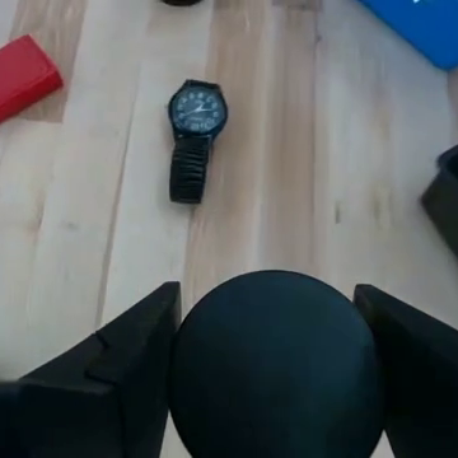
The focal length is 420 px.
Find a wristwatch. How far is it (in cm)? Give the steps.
Position in the image: (194, 138)
Edges: (197, 80), (197, 202)
Apparent span = 202 - 80 = 122 px
Physical span ≈ 7.9 cm
Distance from the camera = focal length × physical span / apparent span = 420 × 7.9 / 122 = 27.2 cm
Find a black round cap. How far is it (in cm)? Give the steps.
Position in the image: (275, 363)
Edges: (172, 364), (379, 364)
Apparent span = 379 - 172 = 207 px
Physical span ≈ 4.1 cm
Distance from the camera = focal length × physical span / apparent span = 420 × 4.1 / 207 = 8.3 cm
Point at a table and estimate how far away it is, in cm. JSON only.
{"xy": [331, 191], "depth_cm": 26.9}
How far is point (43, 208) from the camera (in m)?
0.248
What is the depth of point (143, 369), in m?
0.073
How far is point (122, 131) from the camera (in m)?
0.266
